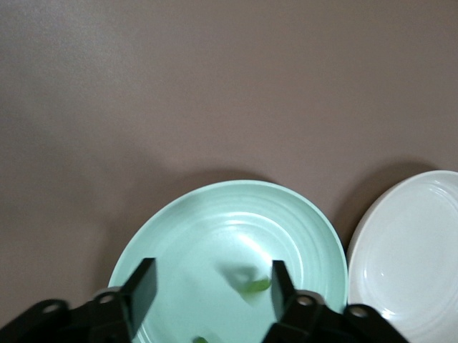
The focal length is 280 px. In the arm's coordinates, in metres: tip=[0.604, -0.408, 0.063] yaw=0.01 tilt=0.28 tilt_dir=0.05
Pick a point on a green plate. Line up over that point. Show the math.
Green plate: pixel (215, 239)
Where the gripper would land: (196, 245)
Error right in the image: about 0.016 m
Error up in the image: about 0.003 m
Image right, in the arm's axes = (cos(yaw), sin(yaw)) = (cos(0.01), sin(0.01)) = (1.000, 0.010)
Image up, in the arm's axes = (-sin(yaw), cos(yaw)) = (-0.010, 1.000)
Move = error right * image right + error up * image up = 0.016 * (1.000, 0.010) + 0.003 * (-0.010, 1.000) = (0.016, 0.003) m
Target = tip + move = (0.604, -0.408) + (0.016, 0.003) = (0.620, -0.405) m
Distance to move = sqrt(0.016^2 + 0.003^2) = 0.016 m
Already lined up (within 0.02 m)? 0.016 < 0.02, so yes
